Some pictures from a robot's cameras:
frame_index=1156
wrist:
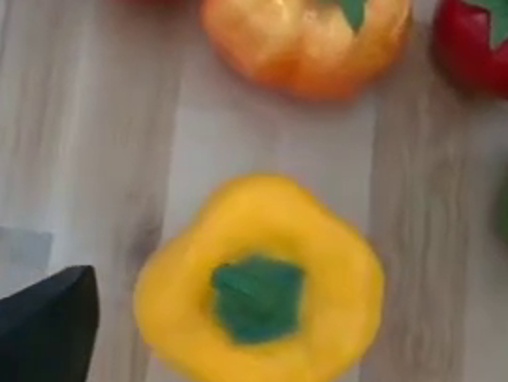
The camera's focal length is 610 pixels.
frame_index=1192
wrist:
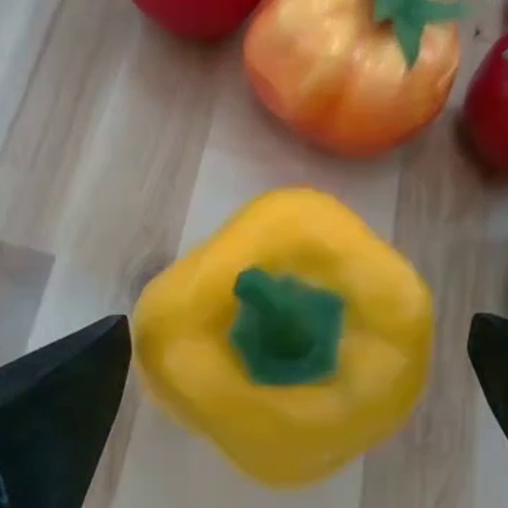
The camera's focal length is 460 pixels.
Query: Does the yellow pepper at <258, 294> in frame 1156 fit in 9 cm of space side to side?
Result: yes
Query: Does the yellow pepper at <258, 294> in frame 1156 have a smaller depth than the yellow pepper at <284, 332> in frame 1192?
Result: no
